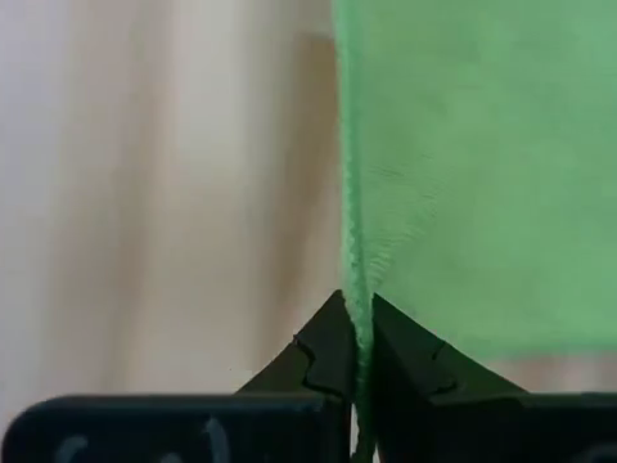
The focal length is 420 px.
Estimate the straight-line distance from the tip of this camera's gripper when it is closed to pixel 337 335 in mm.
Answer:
32

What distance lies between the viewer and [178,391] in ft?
0.589

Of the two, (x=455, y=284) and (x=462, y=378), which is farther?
(x=455, y=284)

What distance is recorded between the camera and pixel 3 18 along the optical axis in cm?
15.8

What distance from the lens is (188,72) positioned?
0.559ft

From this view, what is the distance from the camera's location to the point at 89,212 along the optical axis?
168 mm

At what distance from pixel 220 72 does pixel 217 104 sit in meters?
0.013

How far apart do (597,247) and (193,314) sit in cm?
18.4

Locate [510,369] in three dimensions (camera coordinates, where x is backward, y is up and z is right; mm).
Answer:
(-185, -63, 92)

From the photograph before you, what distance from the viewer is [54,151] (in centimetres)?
16.5

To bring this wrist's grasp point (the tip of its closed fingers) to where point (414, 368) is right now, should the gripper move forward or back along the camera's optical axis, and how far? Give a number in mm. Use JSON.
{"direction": "back", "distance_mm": 44}

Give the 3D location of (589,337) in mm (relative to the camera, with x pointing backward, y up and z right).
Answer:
(-190, -50, 131)

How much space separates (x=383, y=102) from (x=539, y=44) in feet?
0.244

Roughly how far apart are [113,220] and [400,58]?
0.136 m

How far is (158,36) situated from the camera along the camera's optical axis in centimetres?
16.7

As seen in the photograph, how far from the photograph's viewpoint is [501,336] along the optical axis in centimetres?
18.3

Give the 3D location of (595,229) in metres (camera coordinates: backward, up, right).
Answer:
(-0.186, 0.001, 0.131)

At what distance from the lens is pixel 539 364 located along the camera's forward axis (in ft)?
0.613

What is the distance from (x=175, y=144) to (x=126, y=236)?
42 mm

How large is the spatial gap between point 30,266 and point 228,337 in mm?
84

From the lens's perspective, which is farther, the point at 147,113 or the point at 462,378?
the point at 147,113

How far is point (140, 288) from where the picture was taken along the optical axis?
0.174 m

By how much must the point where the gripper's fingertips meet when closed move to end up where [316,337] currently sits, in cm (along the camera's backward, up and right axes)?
(3.2, 0.1, -1.1)

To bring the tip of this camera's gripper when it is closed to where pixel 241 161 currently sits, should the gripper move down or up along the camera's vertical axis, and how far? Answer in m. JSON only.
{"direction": "up", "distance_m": 0.050}
